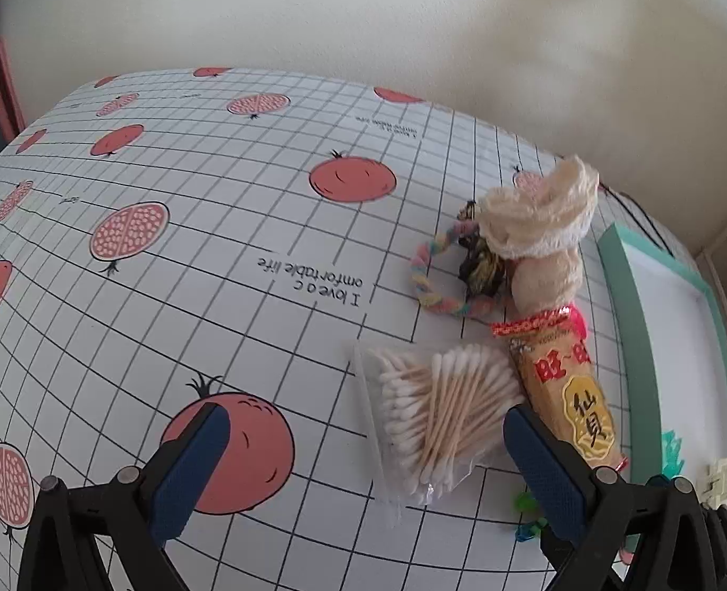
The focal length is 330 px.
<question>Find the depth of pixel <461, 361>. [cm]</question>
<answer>14.6 cm</answer>
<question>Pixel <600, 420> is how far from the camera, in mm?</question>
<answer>113 mm</answer>
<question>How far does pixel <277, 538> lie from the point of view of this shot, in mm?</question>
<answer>115 mm</answer>
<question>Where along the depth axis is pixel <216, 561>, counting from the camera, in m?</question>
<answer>0.102 m</answer>
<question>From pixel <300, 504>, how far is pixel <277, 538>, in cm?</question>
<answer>2.2 cm</answer>
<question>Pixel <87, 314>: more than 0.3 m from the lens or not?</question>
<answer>No</answer>
